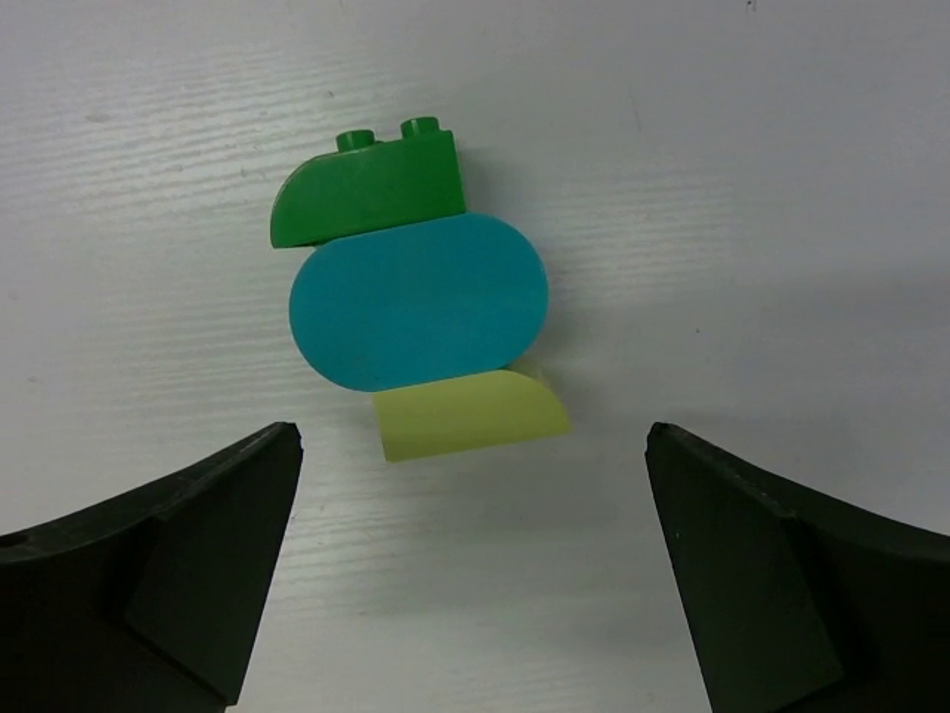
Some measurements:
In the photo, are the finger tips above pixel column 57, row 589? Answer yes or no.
yes
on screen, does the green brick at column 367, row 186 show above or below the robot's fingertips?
above
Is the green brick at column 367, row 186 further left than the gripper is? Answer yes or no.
yes
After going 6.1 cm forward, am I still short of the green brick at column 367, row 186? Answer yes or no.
no
